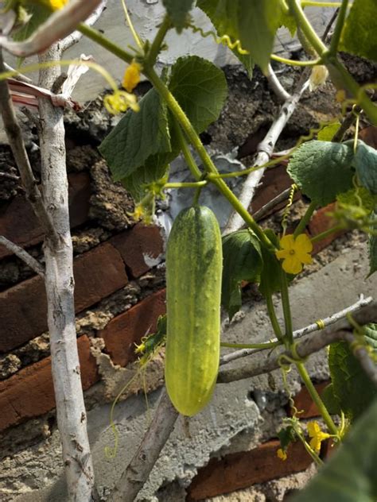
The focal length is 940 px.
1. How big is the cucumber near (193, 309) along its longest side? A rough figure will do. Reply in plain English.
It's about 16 centimetres long.
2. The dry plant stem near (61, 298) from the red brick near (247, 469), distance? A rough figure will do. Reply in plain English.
About 41 centimetres apart.
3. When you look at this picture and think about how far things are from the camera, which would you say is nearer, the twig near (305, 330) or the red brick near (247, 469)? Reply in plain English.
The twig sits closer.
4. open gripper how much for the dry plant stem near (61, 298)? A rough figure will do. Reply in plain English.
About 2 centimetres, judging by the image.
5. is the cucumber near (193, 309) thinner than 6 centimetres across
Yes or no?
Yes.
